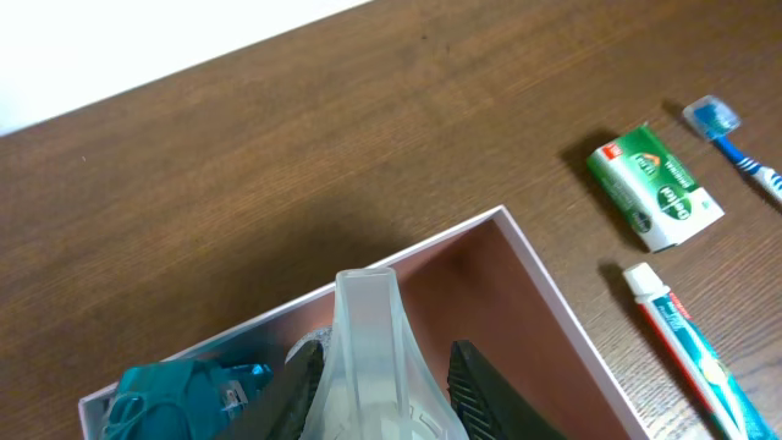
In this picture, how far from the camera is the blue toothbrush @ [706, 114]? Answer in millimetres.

Somewhere near 334 millimetres.

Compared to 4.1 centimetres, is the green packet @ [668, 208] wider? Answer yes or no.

yes

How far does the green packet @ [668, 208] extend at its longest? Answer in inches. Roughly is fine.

I'd put the green packet @ [668, 208] at 3 inches.

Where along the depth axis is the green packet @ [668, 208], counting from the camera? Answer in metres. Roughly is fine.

Depth: 0.28 metres.

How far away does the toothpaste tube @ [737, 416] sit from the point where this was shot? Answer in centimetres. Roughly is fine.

The camera is 24 centimetres from the toothpaste tube @ [737, 416].

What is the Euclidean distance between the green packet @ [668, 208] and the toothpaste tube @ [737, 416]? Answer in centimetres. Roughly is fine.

It's about 14 centimetres.

